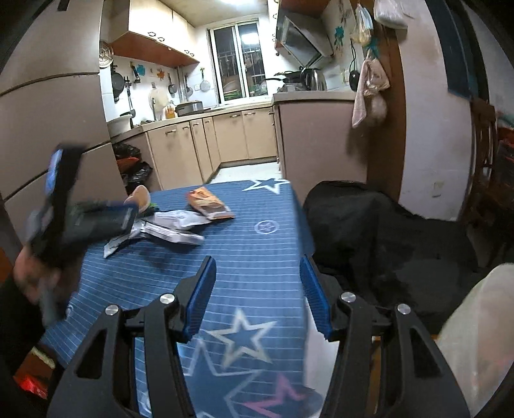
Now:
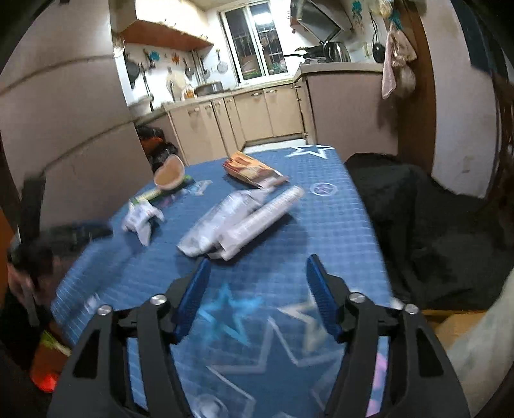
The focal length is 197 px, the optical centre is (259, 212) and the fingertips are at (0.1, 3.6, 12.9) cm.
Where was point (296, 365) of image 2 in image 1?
[214, 377]
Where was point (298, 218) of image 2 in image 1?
[236, 255]
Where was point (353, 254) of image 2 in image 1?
[276, 292]
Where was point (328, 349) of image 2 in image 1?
[240, 366]
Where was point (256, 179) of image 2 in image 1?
[209, 212]
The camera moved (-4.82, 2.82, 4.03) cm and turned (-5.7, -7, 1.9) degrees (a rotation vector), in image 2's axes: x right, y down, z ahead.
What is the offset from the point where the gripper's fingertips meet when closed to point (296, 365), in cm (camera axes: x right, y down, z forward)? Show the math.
Same point in image 1: (214, 377)
Lens distortion: too large to triangulate
Depth by eye ~ 11.4 cm
Right of the camera ~ 2.8 cm
Down from the camera ~ 11.7 cm
Offset = (right, down, depth) - fingertips = (2.8, 11.7, 11.4) - (0.1, 3.6, 12.9) = (2.7, 8.1, -1.5) cm
Between the fingers? no
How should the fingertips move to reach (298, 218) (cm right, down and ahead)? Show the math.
Same point in image 1: (236, 255)
Lens distortion: small
Corrected for the turn = (236, 255) rotated by (5.7, 7, -1.9) degrees = (261, 235)
Shift in x = 261 - 298 = -37 px
Pixels from centre = 261 - 259 = 2 px
Depth = (focal length * move right - pixels from centre * move ahead) / shift = (197 * (-4.82) - 2 * 4.03) / (-37) = (-949.54 - 8.06) / (-37) = -957.6 / (-37) = 25.9 cm
Right of the camera ~ 5.3 cm
Down from the camera ~ 0.8 cm
Offset = (right, down, depth) - fingertips = (5.3, 0.8, 25.9) - (0.1, 3.6, 12.9) = (5.2, -2.8, 13.0) cm
Between the fingers? no
